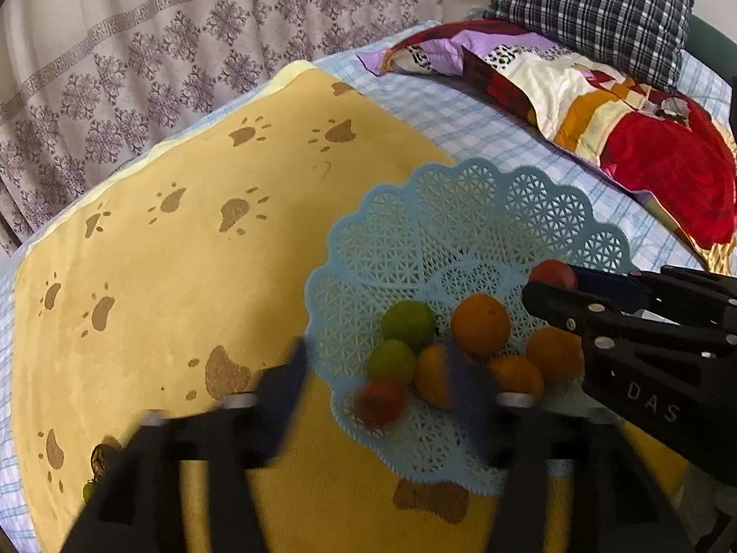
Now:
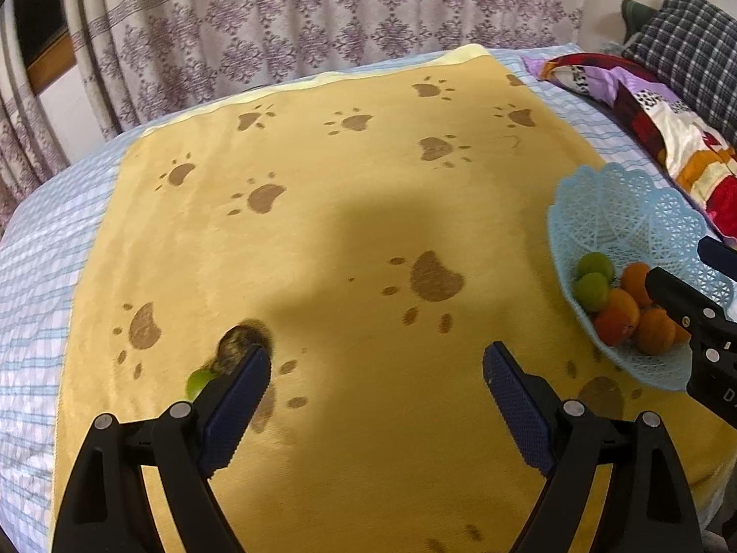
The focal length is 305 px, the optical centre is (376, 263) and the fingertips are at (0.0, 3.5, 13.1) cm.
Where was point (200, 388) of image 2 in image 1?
[88, 499]
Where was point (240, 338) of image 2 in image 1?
[98, 457]
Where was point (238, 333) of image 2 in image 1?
[96, 452]
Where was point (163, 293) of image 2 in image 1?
[56, 418]
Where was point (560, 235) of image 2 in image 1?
[349, 293]
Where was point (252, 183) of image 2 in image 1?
[94, 299]
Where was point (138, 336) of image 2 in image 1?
[52, 458]
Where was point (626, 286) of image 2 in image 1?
[460, 331]
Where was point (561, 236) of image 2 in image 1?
[352, 294]
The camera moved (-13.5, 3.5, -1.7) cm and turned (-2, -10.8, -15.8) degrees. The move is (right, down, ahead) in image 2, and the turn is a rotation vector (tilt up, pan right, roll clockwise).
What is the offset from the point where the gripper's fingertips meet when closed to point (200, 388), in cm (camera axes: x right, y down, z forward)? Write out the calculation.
In image 1: (88, 499)
Lens distortion: too large to triangulate
Estimated depth ≈ 16.6 cm
Right of the camera ≈ -11.8 cm
Down from the camera ≈ 8.3 cm
Offset = (right, down, depth) - fingertips = (-11.8, 8.3, 16.6) - (0.0, 3.5, 13.1) = (-11.8, 4.8, 3.5) cm
Between the fingers? no
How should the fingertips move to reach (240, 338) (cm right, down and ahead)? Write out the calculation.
In image 1: (98, 457)
Lens distortion: too large to triangulate
Estimated depth ≈ 18.7 cm
Right of the camera ≈ -9.3 cm
Down from the camera ≈ 5.1 cm
Offset = (right, down, depth) - fingertips = (-9.3, 5.1, 18.7) - (0.0, 3.5, 13.1) = (-9.3, 1.6, 5.6) cm
Between the fingers? no
